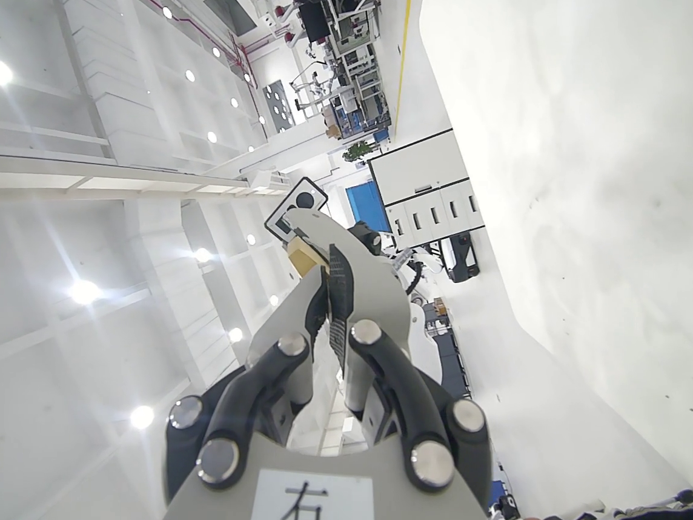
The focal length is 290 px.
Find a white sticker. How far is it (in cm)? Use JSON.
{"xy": [298, 508], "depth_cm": 5.0}
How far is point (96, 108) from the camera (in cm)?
306.8
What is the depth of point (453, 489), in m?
0.053
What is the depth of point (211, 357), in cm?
373.9
